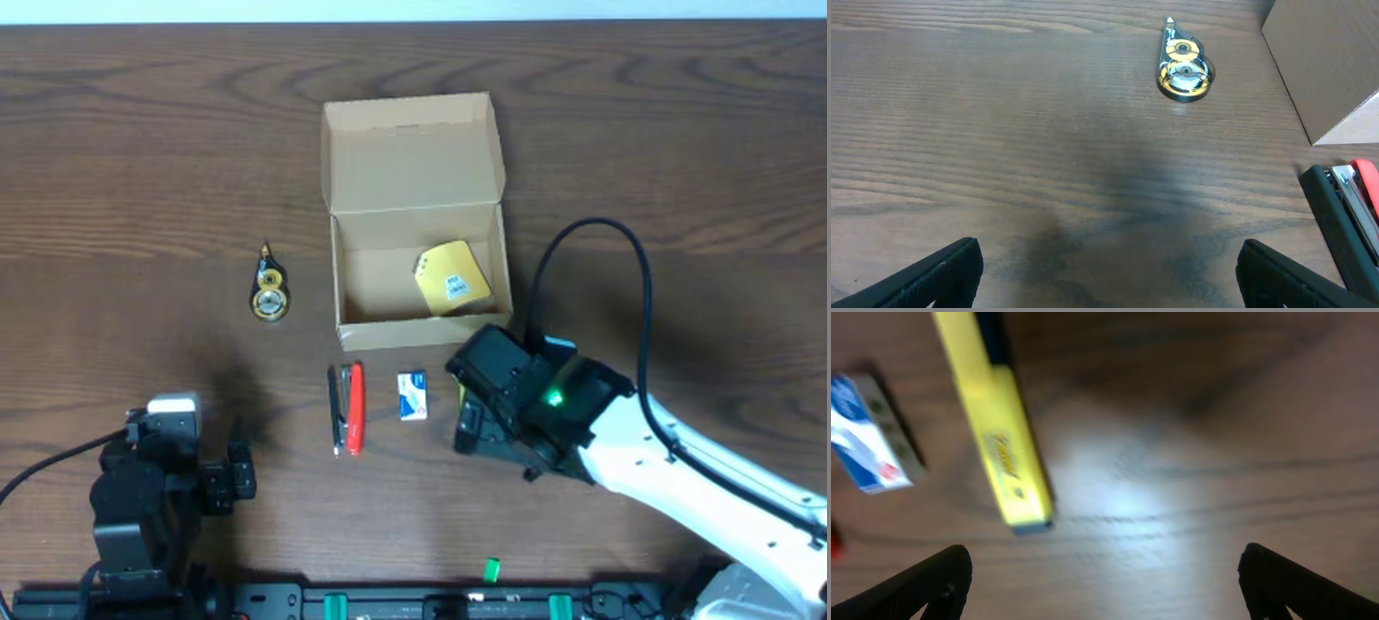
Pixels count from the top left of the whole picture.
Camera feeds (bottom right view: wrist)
[request] Tell me if the highlighter at (x=1000, y=440) is further right than the fingers.
[reply] No.
[request] How much does the wrist need to advance for the fingertips to be even with the highlighter at (x=1000, y=440), in cm? Round it.
[reply] 5
